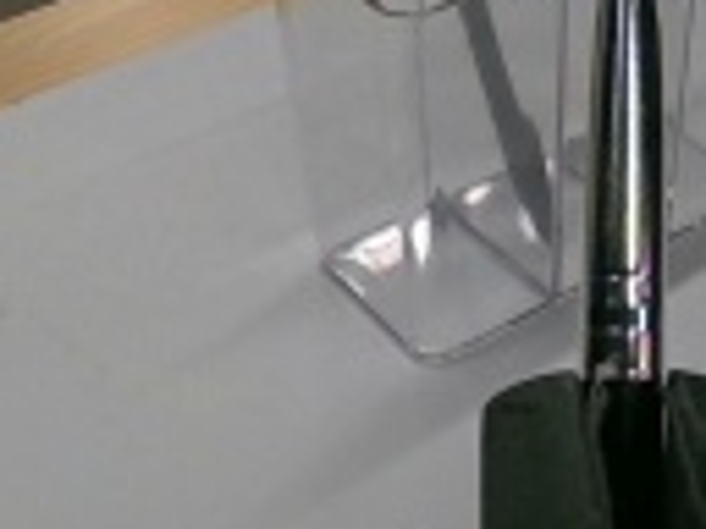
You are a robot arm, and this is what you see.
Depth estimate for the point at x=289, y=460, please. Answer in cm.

29.3

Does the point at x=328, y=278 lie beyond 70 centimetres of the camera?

No.

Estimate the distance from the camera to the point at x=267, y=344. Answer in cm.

32.6

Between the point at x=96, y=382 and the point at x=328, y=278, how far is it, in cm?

7.0

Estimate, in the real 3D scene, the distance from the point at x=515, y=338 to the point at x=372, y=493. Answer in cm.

6.3

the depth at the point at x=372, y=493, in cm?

28.2

